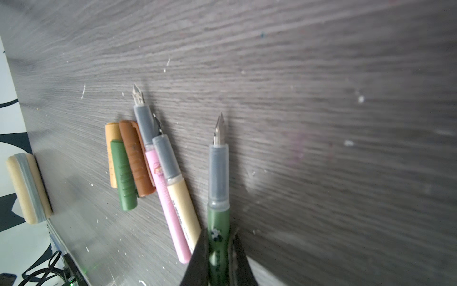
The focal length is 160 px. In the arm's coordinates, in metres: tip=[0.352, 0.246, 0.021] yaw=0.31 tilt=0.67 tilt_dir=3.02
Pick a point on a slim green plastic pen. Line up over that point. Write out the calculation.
Slim green plastic pen: at (218, 217)
Going straight down, the gripper lands at: (224, 229)
Offset right in the image ≈ 0.006 m (measured parallel to the ground, though from here the point appears left of the landing spot)
Offset up in the image ≈ 0.018 m
Image right, in the arm's axes = (cos(yaw), sin(yaw)) = (cos(0.31), sin(0.31)) = (0.952, 0.305)
Image up, in the arm's axes = (-sin(yaw), cos(yaw)) = (-0.305, 0.952)
Move = offset right * image right + offset up * image up = 0.006 * (0.952, 0.305) + 0.018 * (-0.305, 0.952) = (0.000, 0.019) m
New position = tip + move = (0.352, 0.246) + (0.000, 0.019) = (0.352, 0.265) m
Length of the move = sqrt(0.000^2 + 0.019^2) = 0.019 m
Already lined up (within 0.02 m)? 0.019 < 0.02, so yes
